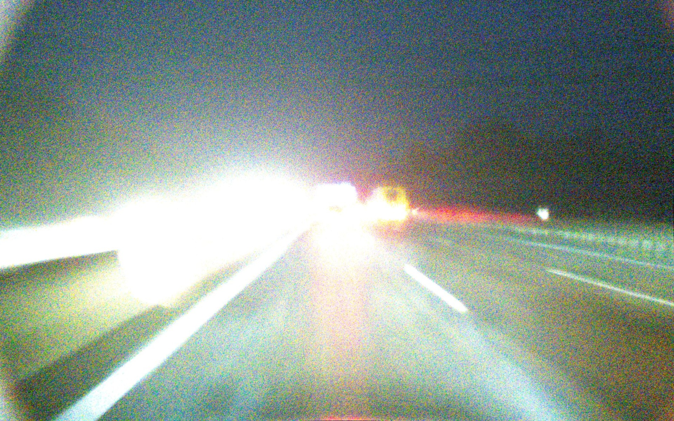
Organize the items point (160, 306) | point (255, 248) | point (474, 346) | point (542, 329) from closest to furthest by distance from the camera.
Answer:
point (474, 346) < point (542, 329) < point (160, 306) < point (255, 248)

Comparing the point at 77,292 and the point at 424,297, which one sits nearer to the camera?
the point at 77,292

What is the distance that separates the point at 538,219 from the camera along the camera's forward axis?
112ft

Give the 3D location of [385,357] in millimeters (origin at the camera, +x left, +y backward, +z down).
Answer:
(-445, -5853, 1481)

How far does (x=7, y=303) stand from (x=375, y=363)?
11.4 feet

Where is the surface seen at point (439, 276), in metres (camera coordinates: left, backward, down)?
(-2.24, -13.11, 1.53)

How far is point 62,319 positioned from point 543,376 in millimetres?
4980

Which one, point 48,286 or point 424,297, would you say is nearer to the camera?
point 48,286

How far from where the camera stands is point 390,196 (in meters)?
69.7

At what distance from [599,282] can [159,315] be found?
912 cm

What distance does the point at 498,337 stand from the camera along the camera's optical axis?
6.88 metres

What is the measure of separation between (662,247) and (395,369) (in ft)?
68.4

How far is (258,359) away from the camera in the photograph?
5937 mm

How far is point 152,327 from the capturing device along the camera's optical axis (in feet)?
23.6

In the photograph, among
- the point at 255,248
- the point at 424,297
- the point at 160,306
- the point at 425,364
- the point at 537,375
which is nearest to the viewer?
the point at 537,375

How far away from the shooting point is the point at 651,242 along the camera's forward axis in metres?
23.5

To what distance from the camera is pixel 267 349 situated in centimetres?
626

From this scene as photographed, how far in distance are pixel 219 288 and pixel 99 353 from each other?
4.36 meters

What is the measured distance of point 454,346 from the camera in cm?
638

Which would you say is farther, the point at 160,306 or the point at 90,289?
the point at 160,306

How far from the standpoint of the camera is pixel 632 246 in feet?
78.8

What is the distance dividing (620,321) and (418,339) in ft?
10.7

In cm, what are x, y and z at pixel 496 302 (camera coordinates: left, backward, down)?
(-263, -967, 155)
